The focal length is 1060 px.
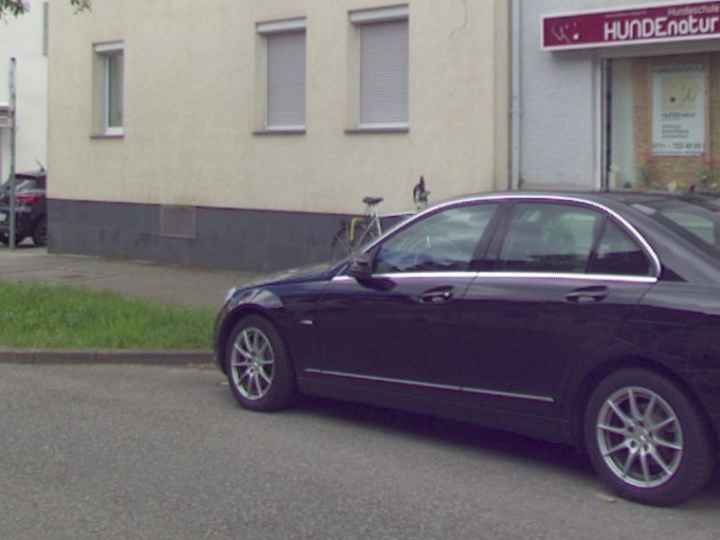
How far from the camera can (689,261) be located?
16.0 feet

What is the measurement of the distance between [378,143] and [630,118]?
2.88 meters

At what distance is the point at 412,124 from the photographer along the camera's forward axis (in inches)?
446

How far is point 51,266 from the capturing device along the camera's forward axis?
13.7 metres

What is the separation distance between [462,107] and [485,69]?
1.54ft

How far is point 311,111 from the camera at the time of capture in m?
12.4

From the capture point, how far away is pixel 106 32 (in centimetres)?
1532

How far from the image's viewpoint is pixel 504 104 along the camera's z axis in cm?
1069

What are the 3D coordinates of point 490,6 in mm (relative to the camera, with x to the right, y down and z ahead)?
(1328, -2592, 10463)

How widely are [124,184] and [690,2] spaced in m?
8.82

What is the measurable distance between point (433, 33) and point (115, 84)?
6716 millimetres

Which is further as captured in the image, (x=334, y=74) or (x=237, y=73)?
(x=237, y=73)

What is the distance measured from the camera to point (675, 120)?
9.83 m

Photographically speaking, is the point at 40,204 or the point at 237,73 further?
the point at 40,204

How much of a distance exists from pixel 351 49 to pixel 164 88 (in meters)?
3.52

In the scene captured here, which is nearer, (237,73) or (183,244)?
(237,73)

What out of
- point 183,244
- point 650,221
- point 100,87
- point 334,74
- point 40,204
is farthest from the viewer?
point 40,204

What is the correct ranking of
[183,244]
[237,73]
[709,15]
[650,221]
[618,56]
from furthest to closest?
[183,244]
[237,73]
[618,56]
[709,15]
[650,221]

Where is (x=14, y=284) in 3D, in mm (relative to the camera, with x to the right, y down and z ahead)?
(-3595, 124, 11292)

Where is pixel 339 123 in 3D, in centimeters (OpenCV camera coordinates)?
(-23, -164, 1209)

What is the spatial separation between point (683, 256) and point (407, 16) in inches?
284

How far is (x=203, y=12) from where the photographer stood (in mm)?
13672

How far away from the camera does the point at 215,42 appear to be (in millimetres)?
13520
